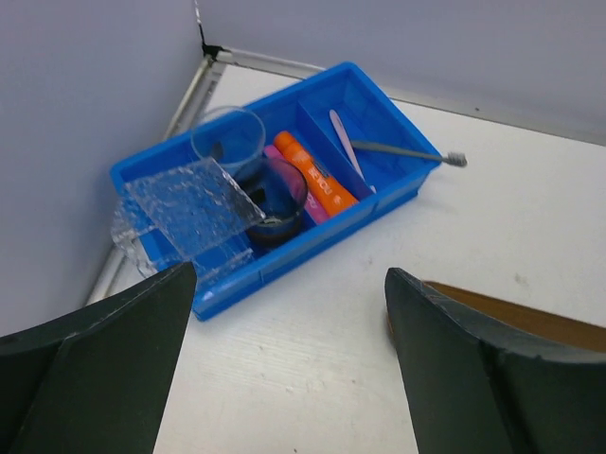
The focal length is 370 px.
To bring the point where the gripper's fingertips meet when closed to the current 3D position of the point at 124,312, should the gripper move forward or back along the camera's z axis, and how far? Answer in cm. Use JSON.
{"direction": "back", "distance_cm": 5.5}

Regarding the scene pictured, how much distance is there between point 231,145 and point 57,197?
0.205m

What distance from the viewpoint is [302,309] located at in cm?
44.5

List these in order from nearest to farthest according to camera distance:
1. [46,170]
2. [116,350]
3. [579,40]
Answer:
[116,350] < [46,170] < [579,40]

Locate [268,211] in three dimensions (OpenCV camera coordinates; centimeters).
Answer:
(-3.8, -2.3, 44.0)

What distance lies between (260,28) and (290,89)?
0.199 metres

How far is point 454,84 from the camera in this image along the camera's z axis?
0.603 metres

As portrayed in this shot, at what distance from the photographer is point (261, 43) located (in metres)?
0.626

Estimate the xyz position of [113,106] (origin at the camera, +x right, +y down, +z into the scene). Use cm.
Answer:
(-22.6, -15.0, 44.4)

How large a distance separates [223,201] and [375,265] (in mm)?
215

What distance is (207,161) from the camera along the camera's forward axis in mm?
381

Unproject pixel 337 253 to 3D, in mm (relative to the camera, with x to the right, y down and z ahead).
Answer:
(47, 28, 478)

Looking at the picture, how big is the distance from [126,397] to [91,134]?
1.331ft

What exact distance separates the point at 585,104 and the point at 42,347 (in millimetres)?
741

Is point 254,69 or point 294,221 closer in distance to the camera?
point 294,221

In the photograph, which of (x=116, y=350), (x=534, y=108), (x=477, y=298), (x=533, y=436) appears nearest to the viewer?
(x=533, y=436)

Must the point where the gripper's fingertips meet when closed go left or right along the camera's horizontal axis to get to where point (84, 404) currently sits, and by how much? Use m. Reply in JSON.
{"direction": "left", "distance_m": 0.041}

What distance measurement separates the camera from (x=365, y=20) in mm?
543

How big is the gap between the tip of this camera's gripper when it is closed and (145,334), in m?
0.060

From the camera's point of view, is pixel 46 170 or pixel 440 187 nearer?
pixel 46 170

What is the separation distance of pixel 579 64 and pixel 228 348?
611 mm

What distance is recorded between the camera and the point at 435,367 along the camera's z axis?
0.096 metres

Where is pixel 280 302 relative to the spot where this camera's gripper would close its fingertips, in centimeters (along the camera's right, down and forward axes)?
(-1.9, 6.8, 29.9)

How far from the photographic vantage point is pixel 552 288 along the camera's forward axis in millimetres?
467

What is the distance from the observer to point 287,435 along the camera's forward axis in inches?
15.27

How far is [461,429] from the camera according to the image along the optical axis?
0.080m

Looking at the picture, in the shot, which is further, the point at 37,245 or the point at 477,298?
the point at 477,298
